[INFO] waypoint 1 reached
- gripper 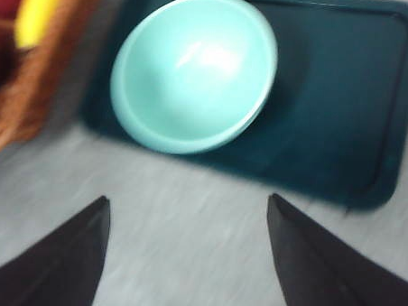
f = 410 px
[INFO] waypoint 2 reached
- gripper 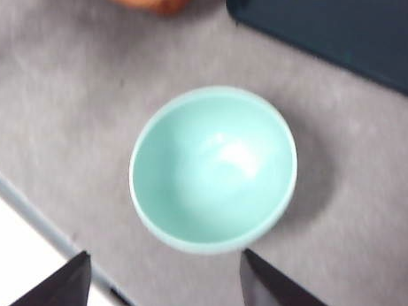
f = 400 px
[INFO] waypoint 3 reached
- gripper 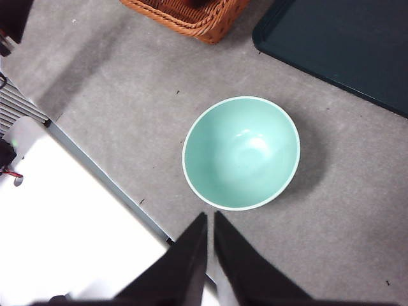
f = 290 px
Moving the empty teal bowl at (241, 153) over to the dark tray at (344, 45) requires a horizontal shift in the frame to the right.
